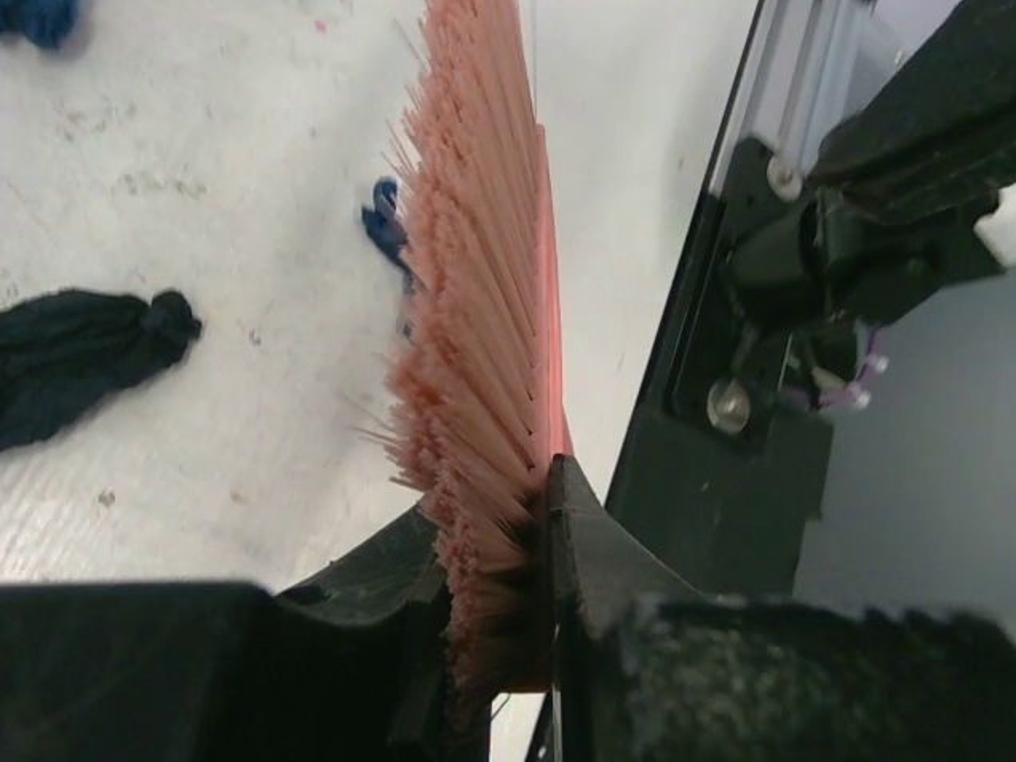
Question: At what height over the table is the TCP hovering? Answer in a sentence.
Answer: I'd estimate 15.4 centimeters.

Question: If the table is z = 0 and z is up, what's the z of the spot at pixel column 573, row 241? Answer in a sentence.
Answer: Its height is 0.0 centimeters.

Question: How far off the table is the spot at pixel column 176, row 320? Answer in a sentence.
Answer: It's 1.5 centimeters up.

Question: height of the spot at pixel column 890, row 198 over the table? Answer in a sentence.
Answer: It's 23.9 centimeters up.

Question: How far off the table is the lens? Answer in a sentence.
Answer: It's 28.7 centimeters up.

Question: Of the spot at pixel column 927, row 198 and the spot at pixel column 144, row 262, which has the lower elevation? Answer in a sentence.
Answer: It's the spot at pixel column 144, row 262.

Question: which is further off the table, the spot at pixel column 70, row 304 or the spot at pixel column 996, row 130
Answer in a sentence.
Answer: The spot at pixel column 996, row 130 is higher.

